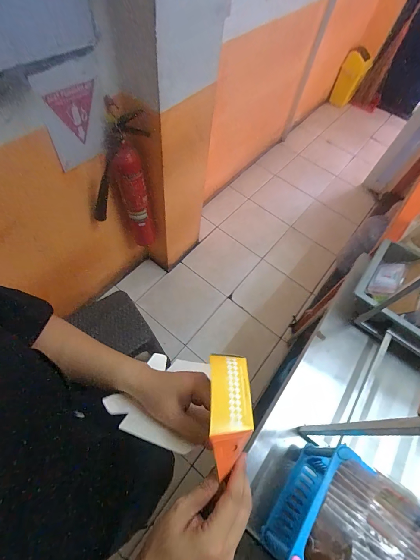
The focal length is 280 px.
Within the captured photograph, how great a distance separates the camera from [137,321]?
1.158 meters

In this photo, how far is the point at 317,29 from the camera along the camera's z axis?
1.598m

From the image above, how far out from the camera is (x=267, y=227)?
2030 mm

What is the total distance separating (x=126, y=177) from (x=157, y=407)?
37.67 inches

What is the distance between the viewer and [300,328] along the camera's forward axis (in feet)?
4.785

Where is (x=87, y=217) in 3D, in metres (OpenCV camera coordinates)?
(-0.527, -0.268, 1.183)

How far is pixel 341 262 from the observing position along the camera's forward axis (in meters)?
1.912

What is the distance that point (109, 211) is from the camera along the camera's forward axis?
4.061 feet

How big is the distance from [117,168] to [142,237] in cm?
43.3

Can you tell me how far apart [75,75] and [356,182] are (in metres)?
2.188

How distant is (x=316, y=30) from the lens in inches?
63.17

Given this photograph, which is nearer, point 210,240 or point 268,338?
point 268,338

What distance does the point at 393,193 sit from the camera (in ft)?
7.089

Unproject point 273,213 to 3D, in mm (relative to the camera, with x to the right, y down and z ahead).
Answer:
(485, -508, 2112)

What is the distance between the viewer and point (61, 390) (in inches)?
14.39

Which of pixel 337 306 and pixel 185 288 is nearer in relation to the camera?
pixel 337 306

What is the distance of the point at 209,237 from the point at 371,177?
1417 millimetres

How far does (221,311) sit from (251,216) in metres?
0.810

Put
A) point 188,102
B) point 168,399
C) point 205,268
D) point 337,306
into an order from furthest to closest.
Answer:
point 205,268
point 188,102
point 337,306
point 168,399

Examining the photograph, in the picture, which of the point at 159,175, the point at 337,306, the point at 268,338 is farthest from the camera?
the point at 268,338

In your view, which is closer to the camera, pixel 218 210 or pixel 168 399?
pixel 168 399

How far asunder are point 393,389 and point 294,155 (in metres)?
2.160

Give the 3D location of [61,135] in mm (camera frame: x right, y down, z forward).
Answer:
(-500, -487, 929)
